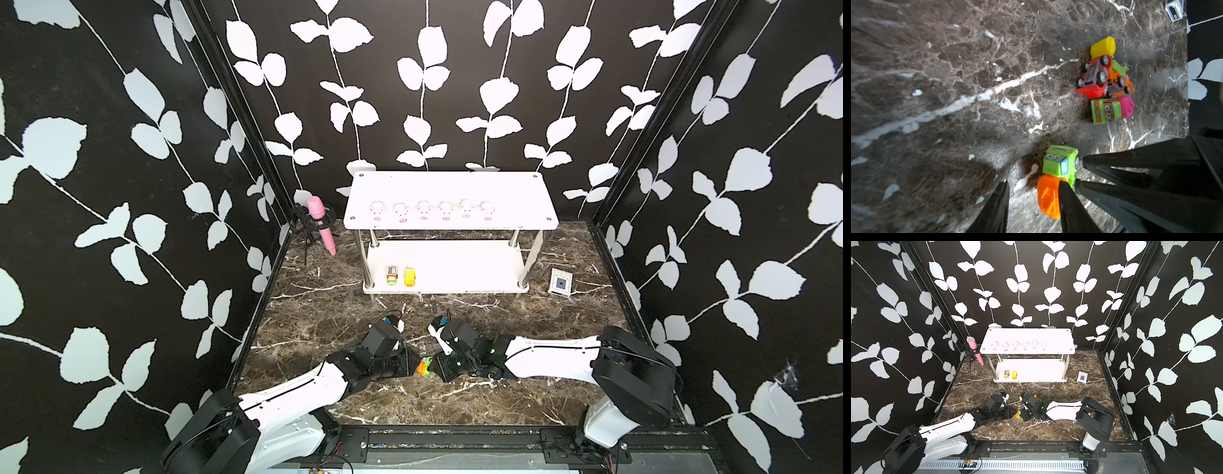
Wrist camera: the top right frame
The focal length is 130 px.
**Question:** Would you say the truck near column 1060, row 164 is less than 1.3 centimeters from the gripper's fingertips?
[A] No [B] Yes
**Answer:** A

